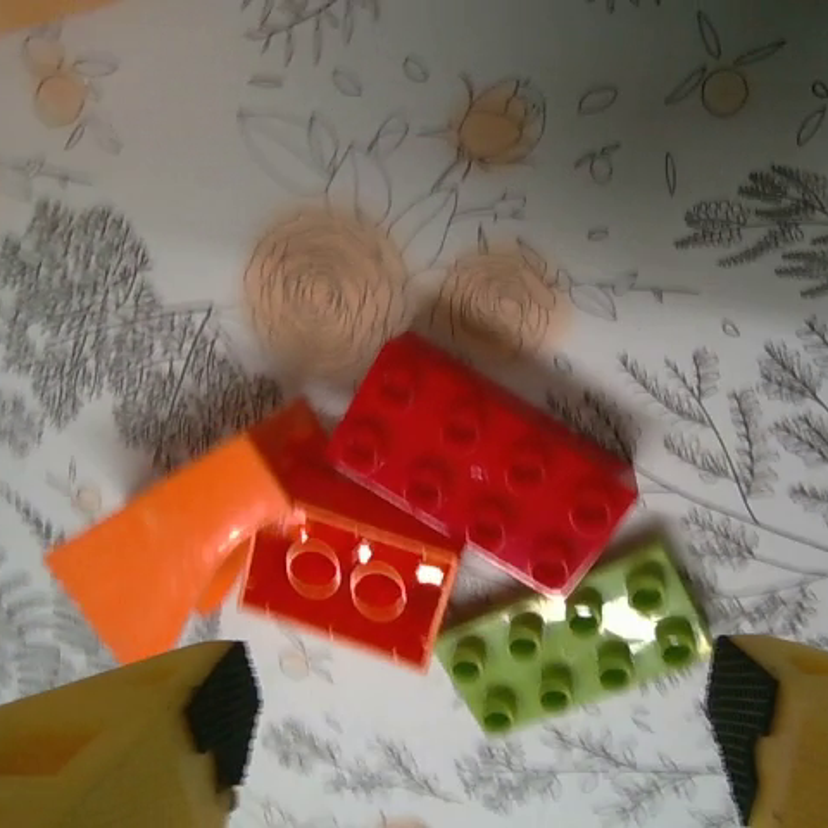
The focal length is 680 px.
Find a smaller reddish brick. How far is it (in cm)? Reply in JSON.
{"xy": [349, 587], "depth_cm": 15.7}
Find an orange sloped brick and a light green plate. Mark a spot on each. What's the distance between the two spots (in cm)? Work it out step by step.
Orange sloped brick: at (168, 552), depth ~ 14.8 cm
Light green plate: at (577, 639), depth ~ 16.2 cm
Difference in the image plane ~ 9.5 cm
Depth difference = 16.2 - 14.8 = 1.4 cm
Straight-line distance = sqrt(difference in the image plane**2 + depth difference**2) = sqrt(9.5**2 + 1.4**2) = 9.6 cm
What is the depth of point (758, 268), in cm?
14.5
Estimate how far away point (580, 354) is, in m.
0.15
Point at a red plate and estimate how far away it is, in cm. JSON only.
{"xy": [487, 457], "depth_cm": 14.4}
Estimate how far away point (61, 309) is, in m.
0.17
